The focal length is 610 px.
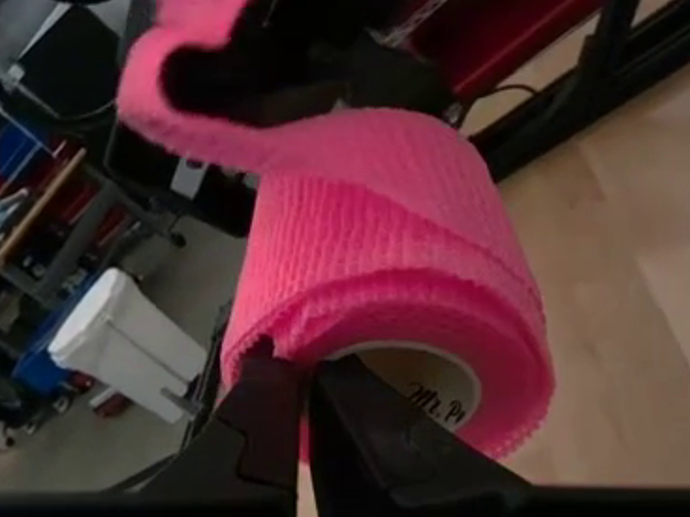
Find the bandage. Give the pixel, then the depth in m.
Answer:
(386, 275), 0.098 m

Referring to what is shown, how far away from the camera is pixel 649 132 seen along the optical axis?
51.2 cm

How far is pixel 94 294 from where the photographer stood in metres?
2.44

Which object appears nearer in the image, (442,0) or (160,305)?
(442,0)

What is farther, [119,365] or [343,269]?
[119,365]

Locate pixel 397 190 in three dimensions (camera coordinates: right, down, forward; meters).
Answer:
(0.009, -0.012, 0.113)

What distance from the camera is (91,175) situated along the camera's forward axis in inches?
159.68

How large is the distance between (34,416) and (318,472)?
14.196ft

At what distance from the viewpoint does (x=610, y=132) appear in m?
0.54

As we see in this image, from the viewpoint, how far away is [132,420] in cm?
289.2

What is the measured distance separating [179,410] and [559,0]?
2090 mm

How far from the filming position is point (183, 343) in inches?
103.43

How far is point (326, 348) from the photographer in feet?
0.32

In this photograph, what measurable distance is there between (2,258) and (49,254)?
16.85 inches

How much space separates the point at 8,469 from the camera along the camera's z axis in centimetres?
374.2

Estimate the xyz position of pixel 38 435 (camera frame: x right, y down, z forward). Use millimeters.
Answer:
(-2034, 1182, 3776)

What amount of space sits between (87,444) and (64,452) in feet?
0.99

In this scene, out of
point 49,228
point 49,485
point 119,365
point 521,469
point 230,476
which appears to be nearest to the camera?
point 230,476
